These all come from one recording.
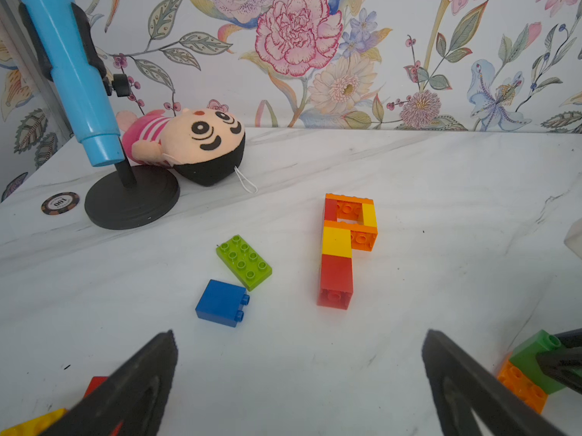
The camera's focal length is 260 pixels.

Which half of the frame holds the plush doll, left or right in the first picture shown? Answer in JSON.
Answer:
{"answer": "left"}
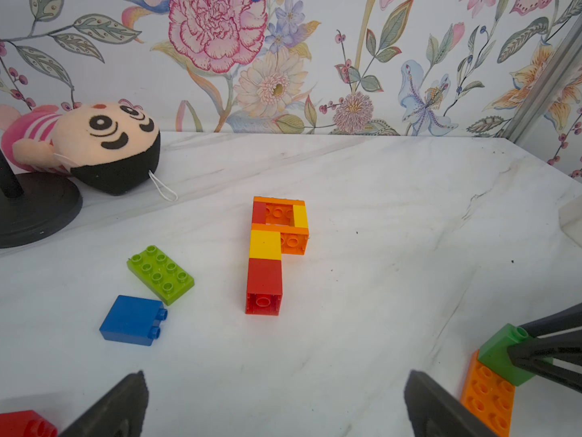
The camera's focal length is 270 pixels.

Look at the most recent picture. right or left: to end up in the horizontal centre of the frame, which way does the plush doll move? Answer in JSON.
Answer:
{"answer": "right"}
